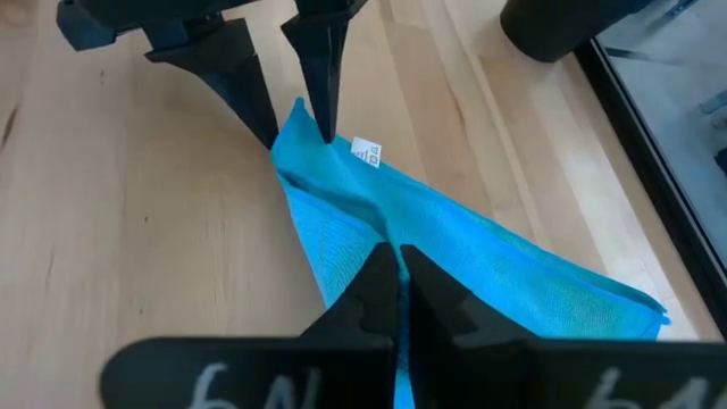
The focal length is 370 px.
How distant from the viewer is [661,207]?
33.7cm

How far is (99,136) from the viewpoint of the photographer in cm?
19.8

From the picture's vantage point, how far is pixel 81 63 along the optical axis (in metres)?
0.212

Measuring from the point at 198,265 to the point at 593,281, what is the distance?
26.5 cm

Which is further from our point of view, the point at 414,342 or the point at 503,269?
the point at 503,269

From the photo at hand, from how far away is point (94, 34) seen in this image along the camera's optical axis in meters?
0.170

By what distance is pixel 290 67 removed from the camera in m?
0.263

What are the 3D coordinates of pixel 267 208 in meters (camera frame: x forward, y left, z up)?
(0.214, 0.055, -0.002)

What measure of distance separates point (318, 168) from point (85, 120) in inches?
5.07

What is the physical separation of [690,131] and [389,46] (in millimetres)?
2613

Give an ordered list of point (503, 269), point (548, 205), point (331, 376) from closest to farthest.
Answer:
point (331, 376)
point (503, 269)
point (548, 205)

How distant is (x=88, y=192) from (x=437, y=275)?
0.187m

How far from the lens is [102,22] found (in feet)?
0.536

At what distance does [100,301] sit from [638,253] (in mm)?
377

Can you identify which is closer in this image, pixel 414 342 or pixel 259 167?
pixel 414 342

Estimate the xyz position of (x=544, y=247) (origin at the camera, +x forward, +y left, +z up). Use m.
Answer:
(0.272, -0.135, -0.031)

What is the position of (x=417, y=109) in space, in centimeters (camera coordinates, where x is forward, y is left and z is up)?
(28.8, -4.3, 7.4)

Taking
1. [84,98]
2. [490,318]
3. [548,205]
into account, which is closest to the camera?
[490,318]

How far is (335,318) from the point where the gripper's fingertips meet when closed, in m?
0.047

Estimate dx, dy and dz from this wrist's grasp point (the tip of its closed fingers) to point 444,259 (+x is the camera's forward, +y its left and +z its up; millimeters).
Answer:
(121, -41, -16)

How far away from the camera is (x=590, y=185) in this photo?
1.053 ft

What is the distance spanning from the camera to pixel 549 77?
370mm

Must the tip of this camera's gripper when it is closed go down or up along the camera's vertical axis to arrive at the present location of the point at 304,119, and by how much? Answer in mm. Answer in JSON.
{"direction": "up", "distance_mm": 71}

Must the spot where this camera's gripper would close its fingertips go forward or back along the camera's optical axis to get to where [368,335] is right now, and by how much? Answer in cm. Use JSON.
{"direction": "back", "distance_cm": 5.1}

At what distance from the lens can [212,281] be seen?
188mm

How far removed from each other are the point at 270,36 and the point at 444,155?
0.155 meters

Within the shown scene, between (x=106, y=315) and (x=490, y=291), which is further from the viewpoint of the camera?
(x=490, y=291)
